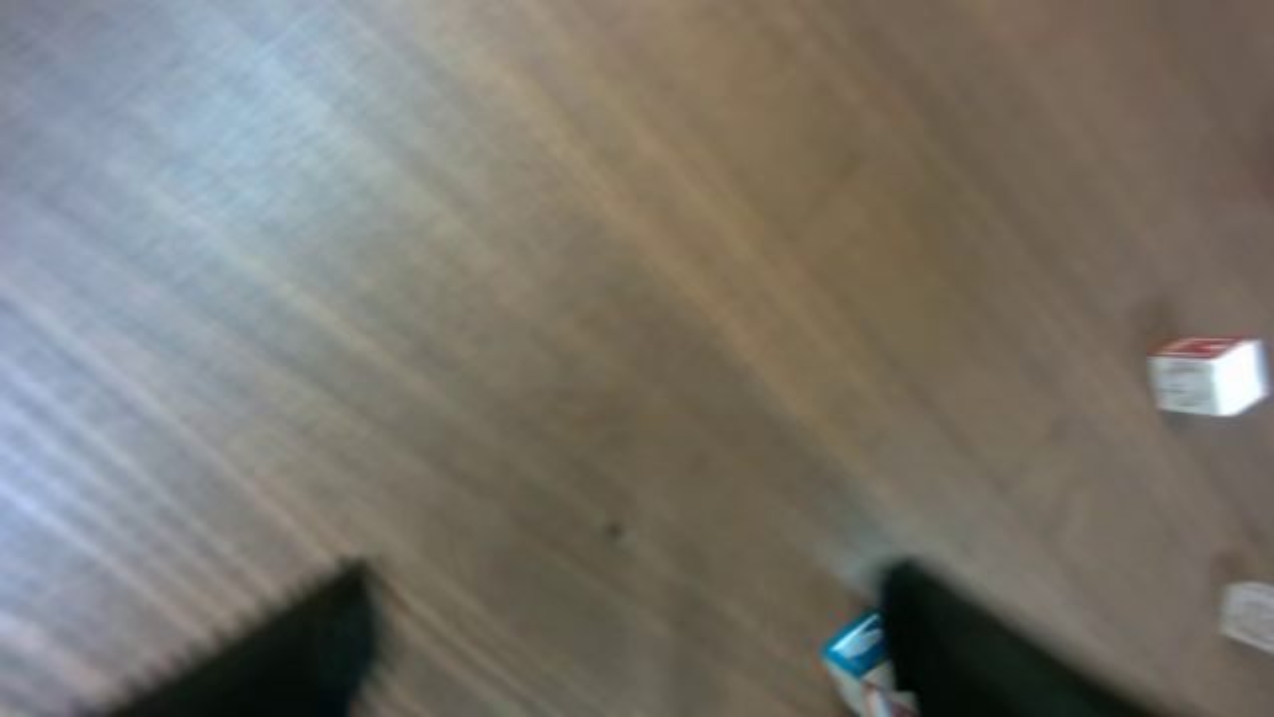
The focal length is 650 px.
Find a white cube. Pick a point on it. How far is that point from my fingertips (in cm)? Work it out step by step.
Where the fingertips would meet: pixel (631, 588), depth ≈ 9.5 cm
White cube: pixel (1205, 369), depth ≈ 30.6 cm
Forward = object depth - fingertip depth = 30.6 - 9.5 = 21.1 cm
Right of the fingertips ≈ 27.3 cm
Down from the fingertips ≈ -2.9 cm
Distance = √(forward² + right² + down²) = √(21.1² + 27.3² + (-2.9)²) = 34.6 cm
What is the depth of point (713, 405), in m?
0.242
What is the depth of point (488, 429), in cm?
21.2
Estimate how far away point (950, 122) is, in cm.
27.3
